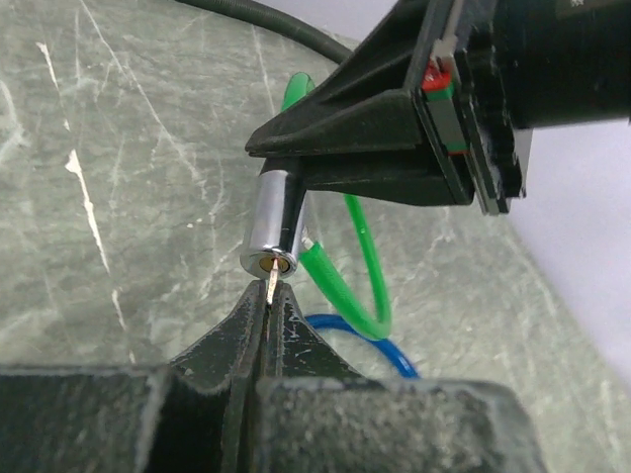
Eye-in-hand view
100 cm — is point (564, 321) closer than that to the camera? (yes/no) yes
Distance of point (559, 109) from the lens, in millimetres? 149 mm
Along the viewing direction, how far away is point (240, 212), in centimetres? 36.8 cm
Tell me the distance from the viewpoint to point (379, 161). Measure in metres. 0.175 m
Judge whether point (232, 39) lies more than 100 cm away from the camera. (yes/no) no
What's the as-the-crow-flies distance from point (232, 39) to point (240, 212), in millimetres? 260 mm
